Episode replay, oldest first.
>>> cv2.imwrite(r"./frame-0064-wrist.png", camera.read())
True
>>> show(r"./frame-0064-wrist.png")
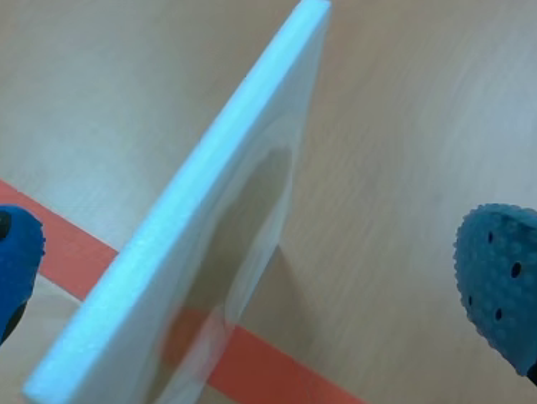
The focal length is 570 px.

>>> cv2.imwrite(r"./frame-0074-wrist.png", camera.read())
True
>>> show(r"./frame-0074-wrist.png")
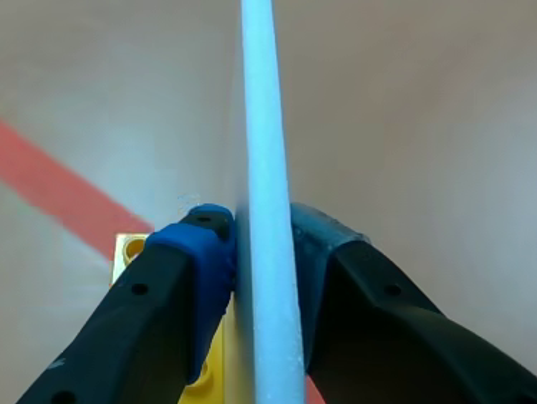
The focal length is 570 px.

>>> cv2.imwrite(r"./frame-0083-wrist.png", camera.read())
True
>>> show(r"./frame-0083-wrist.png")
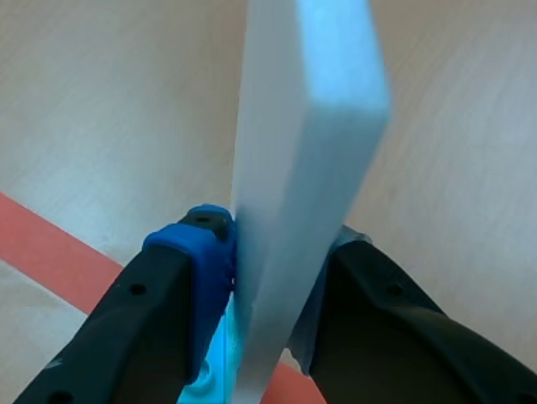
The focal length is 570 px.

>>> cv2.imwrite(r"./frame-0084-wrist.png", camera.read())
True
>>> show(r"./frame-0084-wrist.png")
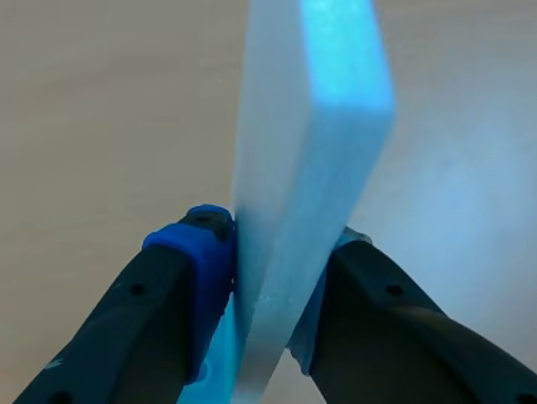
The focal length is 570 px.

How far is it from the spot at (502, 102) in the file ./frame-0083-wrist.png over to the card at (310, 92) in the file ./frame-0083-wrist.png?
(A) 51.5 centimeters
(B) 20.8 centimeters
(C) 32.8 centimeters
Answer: (B) 20.8 centimeters
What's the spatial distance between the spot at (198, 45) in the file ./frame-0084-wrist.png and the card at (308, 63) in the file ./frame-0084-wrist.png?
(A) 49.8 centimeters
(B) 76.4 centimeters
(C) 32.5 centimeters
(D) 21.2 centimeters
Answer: (D) 21.2 centimeters
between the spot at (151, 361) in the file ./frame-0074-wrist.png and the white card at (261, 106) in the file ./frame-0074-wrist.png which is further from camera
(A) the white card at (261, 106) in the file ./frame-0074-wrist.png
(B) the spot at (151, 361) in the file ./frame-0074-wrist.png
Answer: (A) the white card at (261, 106) in the file ./frame-0074-wrist.png
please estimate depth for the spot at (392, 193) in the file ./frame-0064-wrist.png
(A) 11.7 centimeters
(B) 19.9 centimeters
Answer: (B) 19.9 centimeters
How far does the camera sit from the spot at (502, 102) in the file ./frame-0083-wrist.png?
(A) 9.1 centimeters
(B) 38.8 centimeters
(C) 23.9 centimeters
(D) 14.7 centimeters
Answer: (C) 23.9 centimeters
